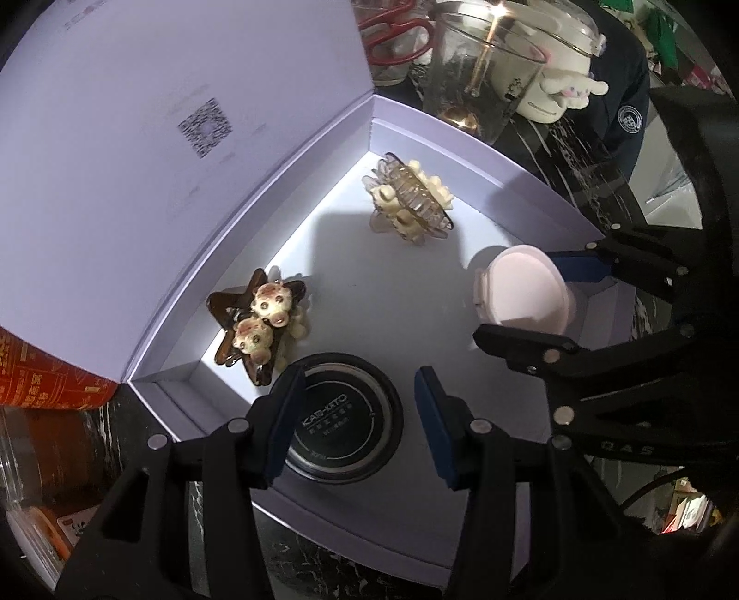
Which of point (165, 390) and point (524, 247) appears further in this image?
point (524, 247)

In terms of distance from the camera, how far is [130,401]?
14.7cm

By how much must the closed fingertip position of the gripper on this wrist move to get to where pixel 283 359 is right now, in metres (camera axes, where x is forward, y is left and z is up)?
(0.023, 0.043, -0.002)

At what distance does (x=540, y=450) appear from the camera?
6.3cm

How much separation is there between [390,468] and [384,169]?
172mm

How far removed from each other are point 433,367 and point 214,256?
135 millimetres

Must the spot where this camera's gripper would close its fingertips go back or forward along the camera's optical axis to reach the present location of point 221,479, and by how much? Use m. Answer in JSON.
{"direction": "back", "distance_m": 0.080}

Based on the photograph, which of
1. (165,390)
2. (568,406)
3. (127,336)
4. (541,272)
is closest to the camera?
(568,406)

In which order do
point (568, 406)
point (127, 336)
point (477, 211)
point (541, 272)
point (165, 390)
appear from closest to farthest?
1. point (568, 406)
2. point (127, 336)
3. point (165, 390)
4. point (541, 272)
5. point (477, 211)

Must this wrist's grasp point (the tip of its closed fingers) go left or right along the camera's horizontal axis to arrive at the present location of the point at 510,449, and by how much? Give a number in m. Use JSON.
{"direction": "right", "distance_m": 0.041}

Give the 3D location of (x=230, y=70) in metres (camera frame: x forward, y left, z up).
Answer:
(0.078, 0.052, 0.091)

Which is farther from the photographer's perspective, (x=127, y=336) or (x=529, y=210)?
(x=529, y=210)

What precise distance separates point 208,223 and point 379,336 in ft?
0.37

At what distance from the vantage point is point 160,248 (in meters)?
0.09

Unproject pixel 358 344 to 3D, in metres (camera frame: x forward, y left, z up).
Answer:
(0.165, 0.001, -0.028)

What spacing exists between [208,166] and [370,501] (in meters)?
0.19

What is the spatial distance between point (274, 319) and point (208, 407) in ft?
0.25

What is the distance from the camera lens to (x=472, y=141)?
0.490ft

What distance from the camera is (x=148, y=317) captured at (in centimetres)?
10.1

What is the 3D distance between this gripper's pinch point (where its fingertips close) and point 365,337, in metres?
0.04

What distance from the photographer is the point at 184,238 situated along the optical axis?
10.3 centimetres

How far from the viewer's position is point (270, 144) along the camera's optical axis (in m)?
0.12

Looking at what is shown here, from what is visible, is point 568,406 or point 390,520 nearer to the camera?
point 568,406

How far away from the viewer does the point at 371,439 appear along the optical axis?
0.12 meters

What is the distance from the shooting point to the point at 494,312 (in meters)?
0.13

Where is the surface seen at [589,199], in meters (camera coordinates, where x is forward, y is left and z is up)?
(0.217, -0.245, 0.103)

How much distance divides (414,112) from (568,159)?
0.728ft
